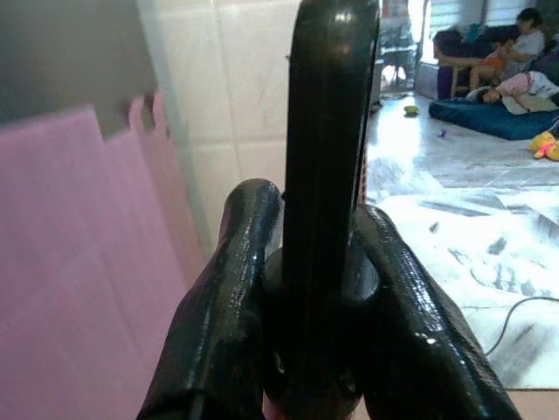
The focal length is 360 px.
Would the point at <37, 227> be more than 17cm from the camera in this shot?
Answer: Yes
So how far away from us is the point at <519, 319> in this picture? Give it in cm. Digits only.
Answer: 114.4
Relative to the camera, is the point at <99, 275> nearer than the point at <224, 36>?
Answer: Yes
